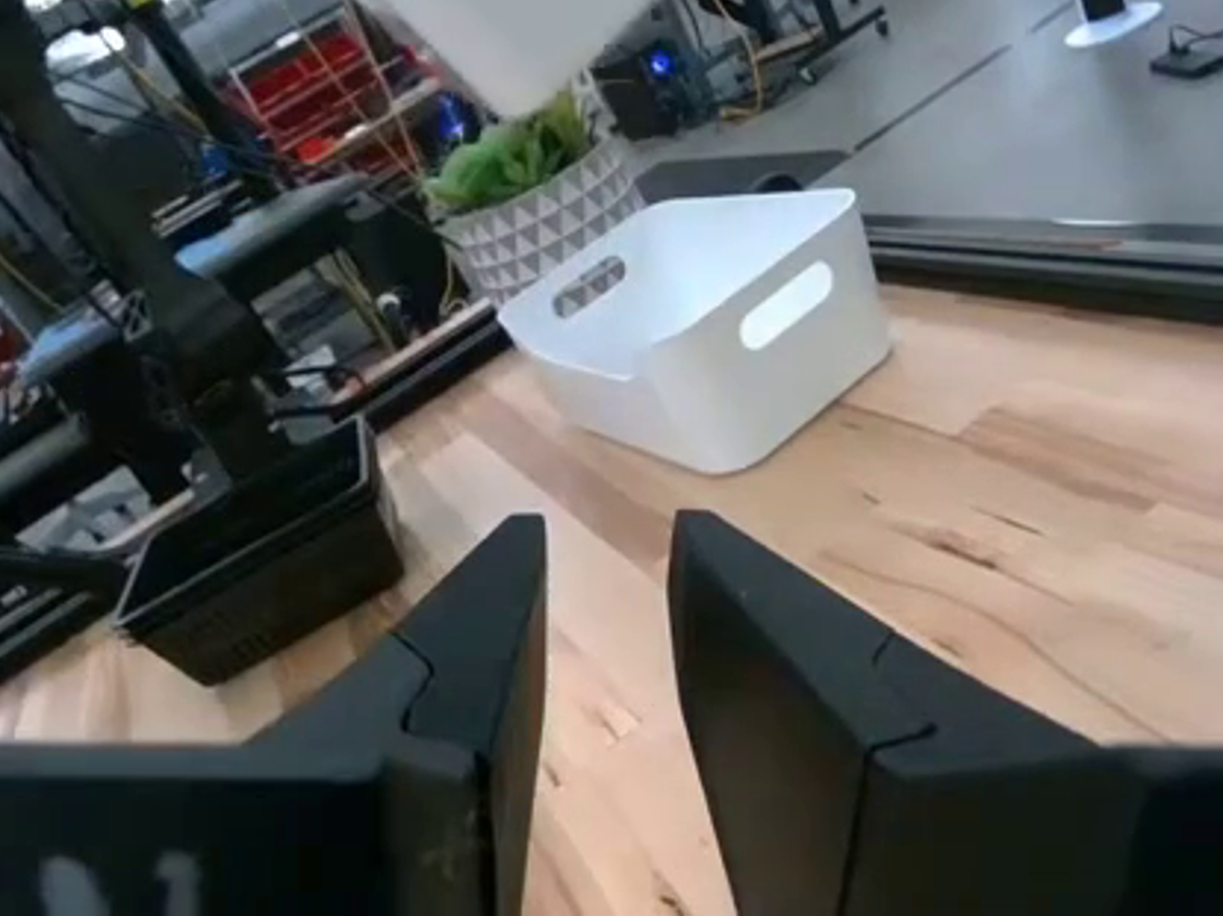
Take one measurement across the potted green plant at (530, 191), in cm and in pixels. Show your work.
Physical size ~ 13.8 cm
Edges: (455, 242), (609, 139)
Size in the image = sqrt((609 - 455)**2 + (242 - 139)**2) = 185 px
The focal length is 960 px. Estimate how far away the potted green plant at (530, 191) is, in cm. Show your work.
Distance = focal length * physical size / size in the image = 960 * 13.8 / 185 = 71.6 cm
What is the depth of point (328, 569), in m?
0.541
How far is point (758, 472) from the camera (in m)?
0.449
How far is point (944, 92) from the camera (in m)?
3.458
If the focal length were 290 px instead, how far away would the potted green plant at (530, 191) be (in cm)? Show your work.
Distance = focal length * physical size / size in the image = 290 * 13.8 / 185 = 21.6 cm
